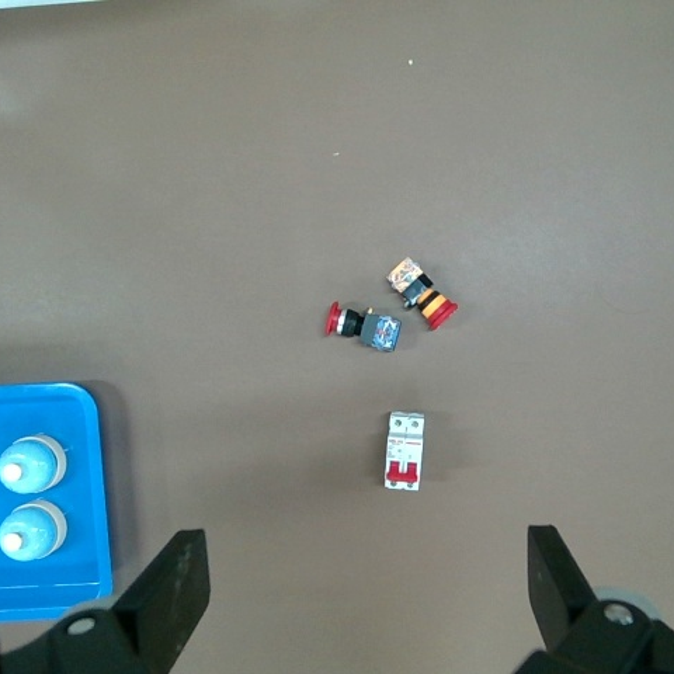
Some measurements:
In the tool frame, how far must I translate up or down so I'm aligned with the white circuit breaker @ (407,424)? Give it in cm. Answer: The gripper's vertical error to the white circuit breaker @ (407,424), expressed in its own frame, is 7.5 centimetres down.
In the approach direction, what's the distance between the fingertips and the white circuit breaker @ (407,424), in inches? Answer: About 15.5 inches along the axis.
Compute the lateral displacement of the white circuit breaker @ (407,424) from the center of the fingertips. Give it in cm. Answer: 1.9 centimetres right to line up with the white circuit breaker @ (407,424).
